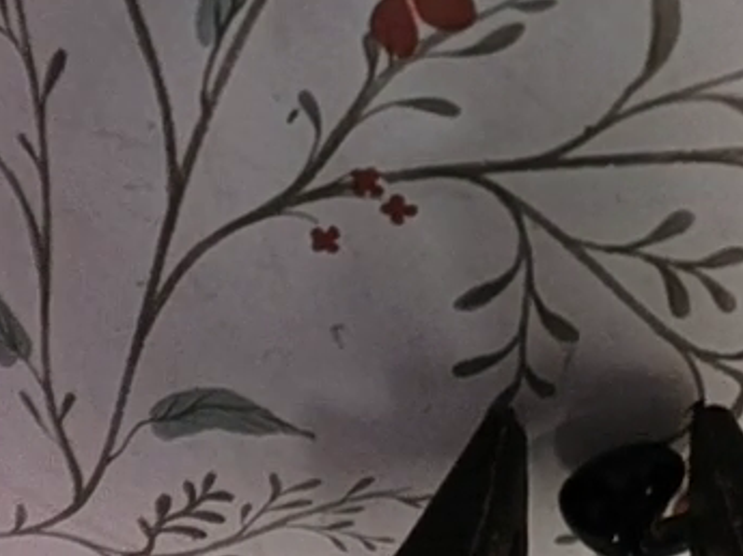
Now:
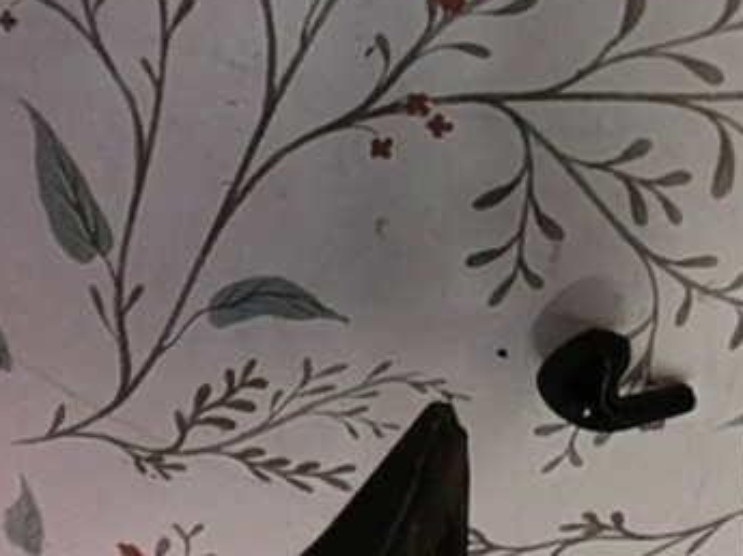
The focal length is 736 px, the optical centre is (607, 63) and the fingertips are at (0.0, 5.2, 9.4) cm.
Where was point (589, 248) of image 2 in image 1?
[612, 348]
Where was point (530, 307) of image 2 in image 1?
[541, 418]
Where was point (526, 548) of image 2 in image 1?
out of view
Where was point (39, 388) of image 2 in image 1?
out of view
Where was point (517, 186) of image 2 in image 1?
[512, 280]
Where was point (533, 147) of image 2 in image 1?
[529, 231]
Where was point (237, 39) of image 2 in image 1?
[124, 106]
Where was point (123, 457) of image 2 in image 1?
out of view
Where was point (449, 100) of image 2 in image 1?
[408, 175]
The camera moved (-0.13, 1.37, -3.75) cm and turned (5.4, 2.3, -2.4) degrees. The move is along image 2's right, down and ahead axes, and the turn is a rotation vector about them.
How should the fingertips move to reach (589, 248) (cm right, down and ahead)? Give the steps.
In image 1: (612, 348)
Lens distortion: large, but it mostly cancels out here
Corrected for the turn = (612, 348) rotated by (-5.4, -2.3, 2.4) degrees = (568, 431)
Parallax in y = 431 - 248 = 183 px
Pixels from centre = 431 - 63 = 368 px
Depth = (focal length * move down - pixels from centre * move ahead) / parallax = (736 * 1.37 - 368 * (-3.75)) / 183 = (1008.32 - (-1380)) / 183 = 2388.32 / 183 = 13.1 cm
Right of the camera = (x - centre x) * depth / focal length = (589 - 607) * 13.1 / 736 = -0.3 cm
Down from the camera = (y - centre y) * depth / focal length = (248 - 63) * 13.1 / 736 = 3.3 cm
Offset = (right, down, depth) - fingertips = (-0.3, 3.3, 13.1) - (0.0, 5.2, 9.4) = (-0.3, -1.9, 3.7) cm
Between the fingers? no
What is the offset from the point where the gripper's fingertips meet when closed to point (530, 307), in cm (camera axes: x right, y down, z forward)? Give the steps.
In image 1: (541, 418)
Lens distortion: large, but it mostly cancels out here
Corrected for the turn = (541, 418) rotated by (-5.4, -2.3, 2.4) degrees = (490, 506)
Parallax in y = 506 - 307 = 199 px
Pixels from centre = 506 - 63 = 443 px
Depth = (focal length * move down - pixels from centre * move ahead) / parallax = (736 * 1.37 - 443 * (-3.75)) / 199 = (1008.32 - (-1661.25)) / 199 = 2669.57 / 199 = 13.4 cm
Right of the camera ~ -1.5 cm
Down from the camera ~ 4.6 cm
Offset = (right, down, depth) - fingertips = (-1.5, 4.6, 13.4) - (0.0, 5.2, 9.4) = (-1.5, -0.6, 4.0) cm
Between the fingers? no
